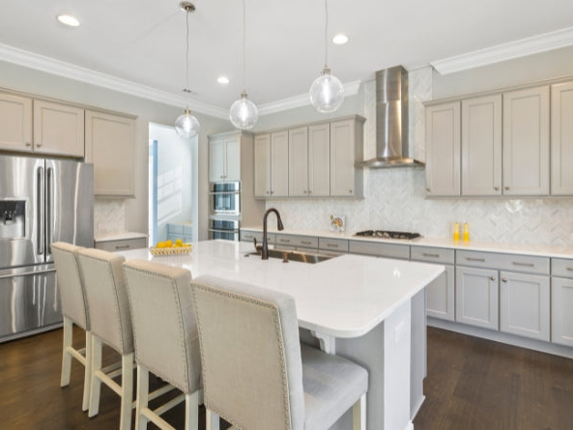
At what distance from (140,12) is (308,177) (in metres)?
2.64

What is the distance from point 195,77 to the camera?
14.1 ft

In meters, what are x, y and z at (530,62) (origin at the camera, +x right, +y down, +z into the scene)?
(2.42, -1.51, 3.20)

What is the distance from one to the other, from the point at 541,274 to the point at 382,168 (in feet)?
6.89

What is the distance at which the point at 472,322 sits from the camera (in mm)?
3096

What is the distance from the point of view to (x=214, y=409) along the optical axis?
1326mm

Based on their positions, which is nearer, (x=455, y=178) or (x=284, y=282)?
(x=284, y=282)

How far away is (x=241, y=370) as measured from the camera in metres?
1.18

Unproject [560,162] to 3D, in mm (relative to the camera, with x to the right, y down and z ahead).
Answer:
(2425, -461, 2832)

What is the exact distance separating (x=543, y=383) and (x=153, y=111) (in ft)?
17.1

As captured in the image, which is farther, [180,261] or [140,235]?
[140,235]

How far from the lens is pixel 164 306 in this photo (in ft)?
4.78

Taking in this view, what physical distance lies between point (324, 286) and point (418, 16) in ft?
8.19

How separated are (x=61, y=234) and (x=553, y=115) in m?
4.79

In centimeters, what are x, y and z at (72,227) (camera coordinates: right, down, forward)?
(-218, 13, 358)

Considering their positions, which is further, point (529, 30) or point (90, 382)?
point (529, 30)

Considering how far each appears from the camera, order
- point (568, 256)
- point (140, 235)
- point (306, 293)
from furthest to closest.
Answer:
point (140, 235), point (568, 256), point (306, 293)

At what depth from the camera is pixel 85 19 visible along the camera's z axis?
9.80 feet

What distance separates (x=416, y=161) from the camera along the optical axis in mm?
3704

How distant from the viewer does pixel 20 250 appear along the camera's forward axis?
328cm

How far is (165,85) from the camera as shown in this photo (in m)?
4.59

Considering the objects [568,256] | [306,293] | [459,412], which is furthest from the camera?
[568,256]

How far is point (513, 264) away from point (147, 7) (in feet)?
12.3
